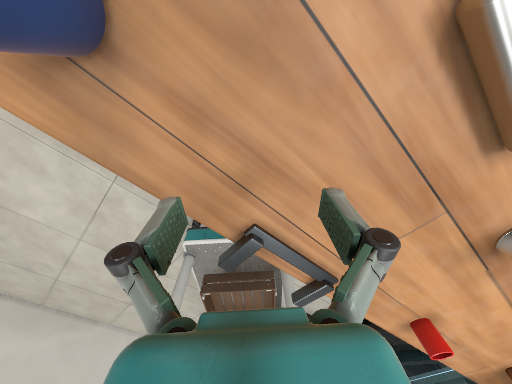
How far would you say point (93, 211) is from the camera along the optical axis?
3.864 feet

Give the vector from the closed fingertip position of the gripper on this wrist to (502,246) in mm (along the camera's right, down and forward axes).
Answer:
(341, 65, 124)

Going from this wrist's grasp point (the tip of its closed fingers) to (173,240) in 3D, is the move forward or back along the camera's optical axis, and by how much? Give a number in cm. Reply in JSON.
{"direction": "back", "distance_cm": 2.0}

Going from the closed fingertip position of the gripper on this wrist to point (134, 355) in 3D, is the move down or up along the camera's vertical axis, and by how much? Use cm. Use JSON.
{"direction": "down", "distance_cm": 2.9}

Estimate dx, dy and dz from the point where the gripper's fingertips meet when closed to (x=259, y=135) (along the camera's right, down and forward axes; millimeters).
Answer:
(6, -63, 42)

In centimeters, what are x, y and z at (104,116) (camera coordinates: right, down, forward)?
(-13.2, -6.6, 16.5)

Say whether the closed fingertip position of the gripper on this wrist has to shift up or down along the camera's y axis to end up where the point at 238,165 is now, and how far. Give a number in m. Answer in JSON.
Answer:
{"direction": "up", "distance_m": 0.037}

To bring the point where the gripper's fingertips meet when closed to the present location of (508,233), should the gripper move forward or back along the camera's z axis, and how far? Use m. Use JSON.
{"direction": "forward", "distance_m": 0.118}

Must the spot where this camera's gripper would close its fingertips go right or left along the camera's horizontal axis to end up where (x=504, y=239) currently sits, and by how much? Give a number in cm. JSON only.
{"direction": "right", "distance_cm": 34.0}

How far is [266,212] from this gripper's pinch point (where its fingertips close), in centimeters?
9.4

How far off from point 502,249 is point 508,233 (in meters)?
0.025

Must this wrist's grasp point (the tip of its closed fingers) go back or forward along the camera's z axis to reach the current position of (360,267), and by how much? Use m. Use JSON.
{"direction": "back", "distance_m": 0.059}

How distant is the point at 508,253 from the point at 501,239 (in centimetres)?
1.9

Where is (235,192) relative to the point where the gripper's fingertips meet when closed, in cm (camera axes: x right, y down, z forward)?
(-2.0, -0.9, 7.5)

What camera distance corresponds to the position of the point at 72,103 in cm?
15.9

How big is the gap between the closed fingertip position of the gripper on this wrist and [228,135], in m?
0.078

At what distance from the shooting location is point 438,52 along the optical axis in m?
0.147

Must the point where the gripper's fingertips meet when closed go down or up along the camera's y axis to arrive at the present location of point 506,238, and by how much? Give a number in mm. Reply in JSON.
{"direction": "down", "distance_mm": 53}

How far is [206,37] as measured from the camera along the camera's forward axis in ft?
0.453
